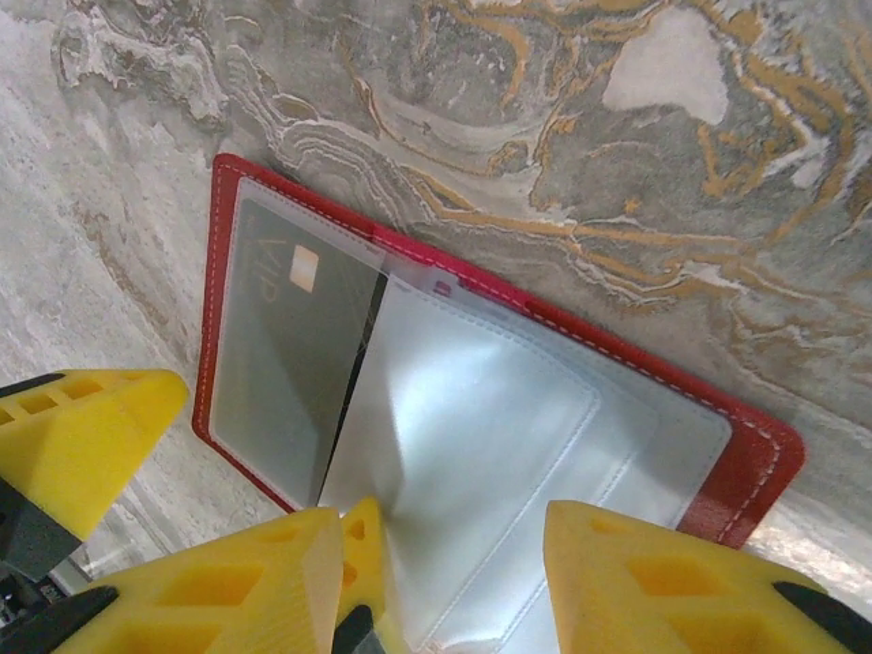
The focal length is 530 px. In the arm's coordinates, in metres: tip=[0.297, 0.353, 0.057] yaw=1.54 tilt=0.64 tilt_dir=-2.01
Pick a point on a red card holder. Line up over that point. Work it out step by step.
Red card holder: at (765, 453)
Going straight down, the gripper lands at: (525, 458)
Error right in the image ≈ 0.046 m
Error up in the image ≈ 0.009 m
Image right, in the arm's axes = (cos(yaw), sin(yaw)) = (cos(1.54), sin(1.54)) = (0.031, 1.000)
Image up, in the arm's axes = (-sin(yaw), cos(yaw)) = (-1.000, 0.031)
Move = error right * image right + error up * image up = 0.046 * (0.031, 1.000) + 0.009 * (-1.000, 0.031) = (-0.008, 0.046) m
Target = tip + move = (0.297, 0.353) + (-0.008, 0.046) = (0.289, 0.399) m
Distance to move = sqrt((-0.008)^2 + 0.046^2) = 0.047 m
Lined up to begin with (within 0.02 m)? 0.047 >= 0.02, so no
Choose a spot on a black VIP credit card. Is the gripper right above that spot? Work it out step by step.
Black VIP credit card: at (301, 303)
Going straight down, the gripper lands at: (525, 458)
Error right in the image ≈ -0.065 m
Error up in the image ≈ 0.031 m
Image right, in the arm's axes = (cos(yaw), sin(yaw)) = (cos(1.54), sin(1.54)) = (0.031, 1.000)
Image up, in the arm's axes = (-sin(yaw), cos(yaw)) = (-1.000, 0.031)
Move = error right * image right + error up * image up = -0.065 * (0.031, 1.000) + 0.031 * (-1.000, 0.031) = (-0.033, -0.064) m
Target = tip + move = (0.297, 0.353) + (-0.033, -0.064) = (0.264, 0.289) m
Distance to move = sqrt((-0.033)^2 + (-0.064)^2) = 0.072 m
Lined up (within 0.02 m)? 0.072 >= 0.02, so no
